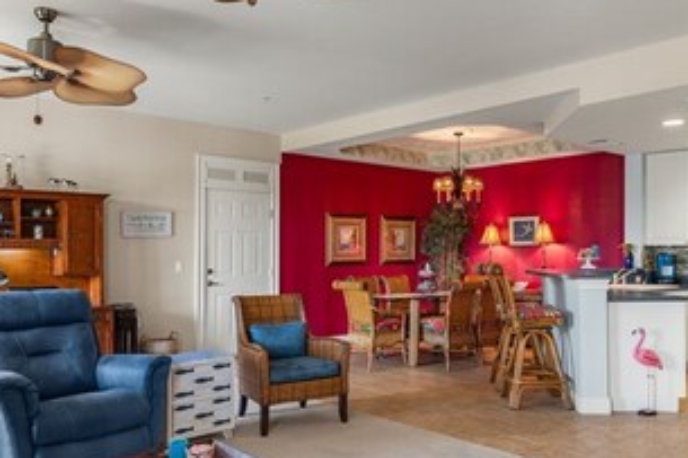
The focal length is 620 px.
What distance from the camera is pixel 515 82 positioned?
511cm

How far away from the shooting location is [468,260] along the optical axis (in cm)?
901

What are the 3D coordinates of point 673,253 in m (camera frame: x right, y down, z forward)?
(3.76, 0.29, 6.83)

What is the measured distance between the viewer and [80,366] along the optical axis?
11.9ft

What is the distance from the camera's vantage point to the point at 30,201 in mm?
5709

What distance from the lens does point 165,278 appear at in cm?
674

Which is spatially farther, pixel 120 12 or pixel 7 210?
pixel 7 210

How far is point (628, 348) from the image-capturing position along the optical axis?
464 cm

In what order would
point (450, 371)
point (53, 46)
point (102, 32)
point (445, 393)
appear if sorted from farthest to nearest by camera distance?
1. point (450, 371)
2. point (445, 393)
3. point (102, 32)
4. point (53, 46)

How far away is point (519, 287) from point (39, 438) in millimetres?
6138

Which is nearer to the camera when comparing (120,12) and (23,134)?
(120,12)

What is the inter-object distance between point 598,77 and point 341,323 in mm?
4935

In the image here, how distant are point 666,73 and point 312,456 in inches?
135

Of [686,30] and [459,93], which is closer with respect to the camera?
[686,30]

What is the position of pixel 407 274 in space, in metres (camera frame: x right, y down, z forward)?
(0.97, 0.68, 9.13)

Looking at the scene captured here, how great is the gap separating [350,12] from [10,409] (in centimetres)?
279

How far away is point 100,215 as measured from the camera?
19.7 ft

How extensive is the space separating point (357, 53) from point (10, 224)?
3.34 m

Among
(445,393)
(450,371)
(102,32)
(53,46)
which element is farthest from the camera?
(450,371)

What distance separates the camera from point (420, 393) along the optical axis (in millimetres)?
5327

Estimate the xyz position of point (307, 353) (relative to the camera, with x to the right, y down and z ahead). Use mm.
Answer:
(-254, 948, 4709)

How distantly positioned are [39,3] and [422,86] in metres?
2.92

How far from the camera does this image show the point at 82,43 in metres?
4.55
